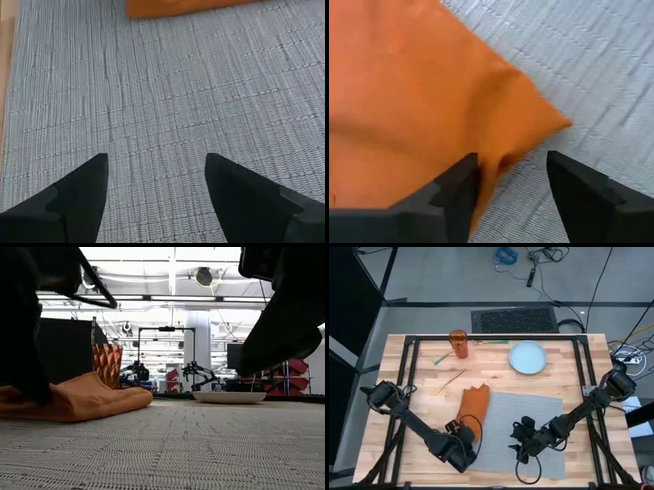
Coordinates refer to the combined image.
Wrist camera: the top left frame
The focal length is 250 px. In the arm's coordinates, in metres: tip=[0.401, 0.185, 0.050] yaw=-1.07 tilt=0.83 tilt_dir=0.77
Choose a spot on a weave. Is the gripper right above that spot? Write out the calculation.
Weave: pixel (178, 111)
Spot straight below the gripper: (172, 183)
Offset right in the picture ≈ 0.007 m
Offset up in the picture ≈ 0.050 m
Picture right, in the arm's axes = (cos(yaw), sin(yaw)) = (cos(-1.07), sin(-1.07)) = (0.480, -0.877)
Picture up, in the arm's axes = (-sin(yaw), cos(yaw)) = (0.877, 0.480)
Move = offset right × picture right + offset up × picture up = 0.007 × (0.480, -0.877) + 0.050 × (0.877, 0.480) = (0.047, 0.018) m
Target = tip + move = (0.401, 0.185) + (0.047, 0.018) = (0.448, 0.203) m
Length of the move = √(0.047² + 0.018²) = 0.050 m
Lined up (within 0.02 m)? 0.050 ≥ 0.02, so no
